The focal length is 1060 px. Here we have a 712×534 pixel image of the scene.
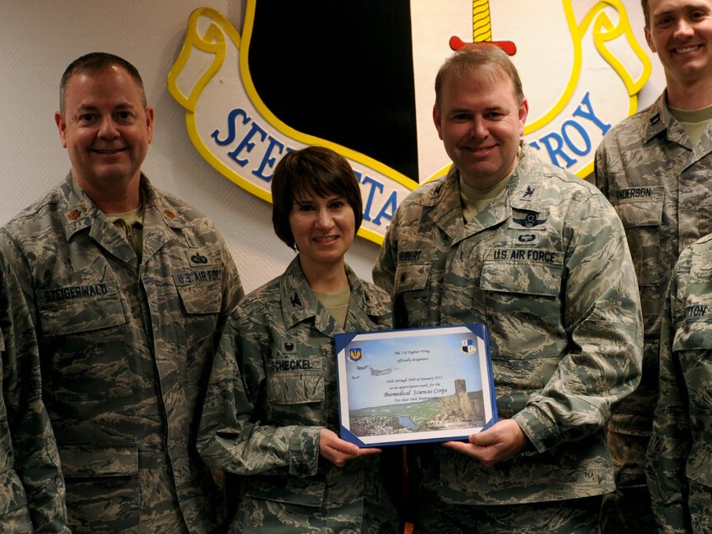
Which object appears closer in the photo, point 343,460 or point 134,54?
point 343,460

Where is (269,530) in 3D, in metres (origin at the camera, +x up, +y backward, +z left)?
(-0.59, -2.40, 0.19)

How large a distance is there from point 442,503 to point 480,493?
144mm

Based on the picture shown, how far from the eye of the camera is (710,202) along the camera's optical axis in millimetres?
2734

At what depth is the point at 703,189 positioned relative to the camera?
9.04ft

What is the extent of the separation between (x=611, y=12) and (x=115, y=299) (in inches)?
79.2

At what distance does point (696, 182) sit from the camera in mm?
2770

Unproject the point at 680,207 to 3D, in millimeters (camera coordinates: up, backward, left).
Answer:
(161, -2778, -871)

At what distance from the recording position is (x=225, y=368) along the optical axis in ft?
8.14

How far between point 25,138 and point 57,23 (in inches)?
15.4

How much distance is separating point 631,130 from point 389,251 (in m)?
0.79

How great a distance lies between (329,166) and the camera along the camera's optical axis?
246 centimetres

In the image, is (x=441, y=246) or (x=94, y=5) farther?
(x=94, y=5)

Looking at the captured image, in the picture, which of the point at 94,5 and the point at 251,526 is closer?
the point at 251,526

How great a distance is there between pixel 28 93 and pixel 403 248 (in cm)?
162

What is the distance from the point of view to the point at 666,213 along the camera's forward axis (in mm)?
2793

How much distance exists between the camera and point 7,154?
11.9ft

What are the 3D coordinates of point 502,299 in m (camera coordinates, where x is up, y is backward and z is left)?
(-0.08, -2.48, -0.35)

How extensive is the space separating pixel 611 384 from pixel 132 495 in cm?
113

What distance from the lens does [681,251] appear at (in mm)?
2701

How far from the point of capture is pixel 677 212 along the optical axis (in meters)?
2.78
